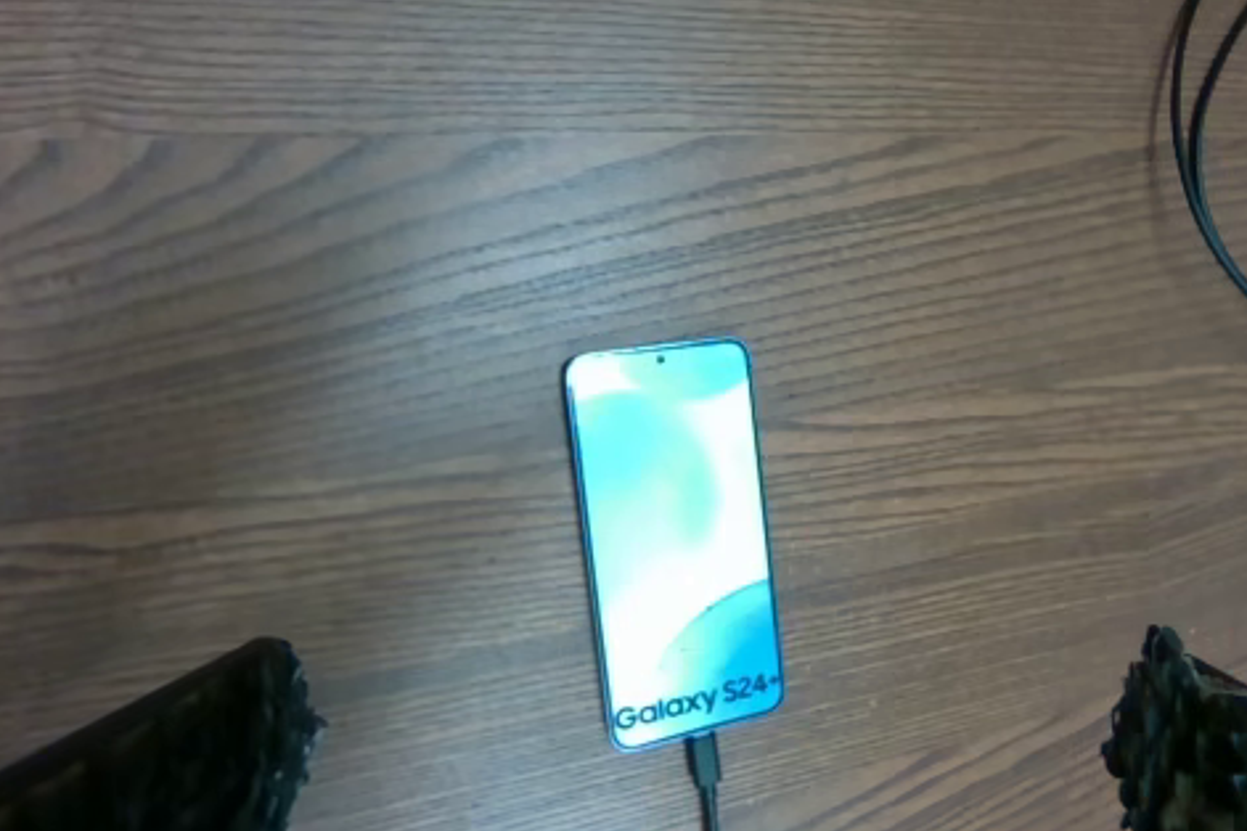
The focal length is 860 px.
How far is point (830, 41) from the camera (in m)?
0.370
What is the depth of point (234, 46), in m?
0.290
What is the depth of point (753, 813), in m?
0.367
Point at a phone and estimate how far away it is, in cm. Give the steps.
Position in the image: (663, 395)
Opposite edges: (654, 345), (700, 731)
Apparent span = √((700 - 654)² + (731 - 345)²) = 389 px
Real span ≈ 15.7 cm
Distance from the camera = focal length · real span / apparent span = 860 · 15.7 / 389 = 34.7 cm
